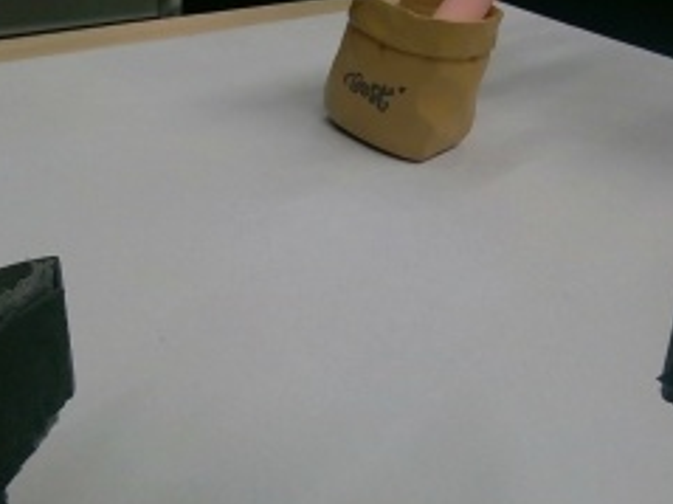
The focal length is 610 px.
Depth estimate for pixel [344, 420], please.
18.7 cm.
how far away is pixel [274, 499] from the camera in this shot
16.2 cm.
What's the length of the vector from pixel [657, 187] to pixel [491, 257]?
15.4 cm.
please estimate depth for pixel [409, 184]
31.6 cm.
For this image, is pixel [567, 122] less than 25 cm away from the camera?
No.
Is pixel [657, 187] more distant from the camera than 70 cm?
No.
